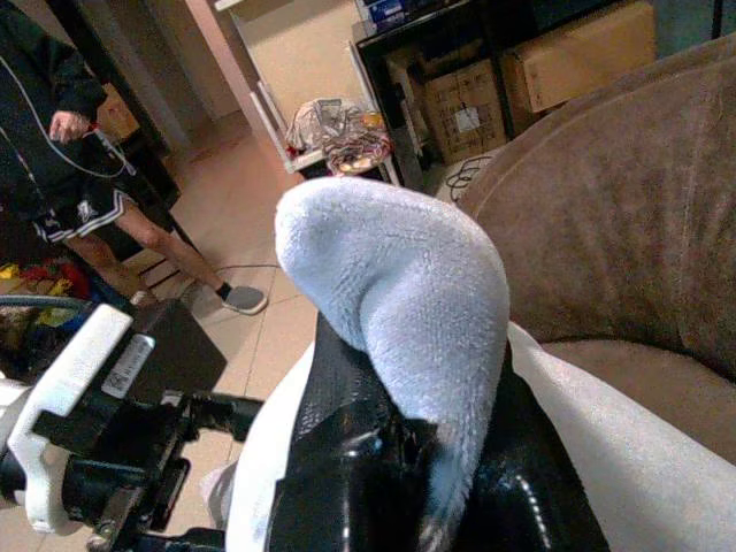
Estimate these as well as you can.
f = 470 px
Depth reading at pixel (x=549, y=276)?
About 25.1 inches.
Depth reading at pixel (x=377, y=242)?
About 2.4 inches.
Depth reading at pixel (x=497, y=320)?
About 2.5 inches.
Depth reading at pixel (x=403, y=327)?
About 2.4 inches.
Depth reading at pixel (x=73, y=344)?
About 6.7 inches.
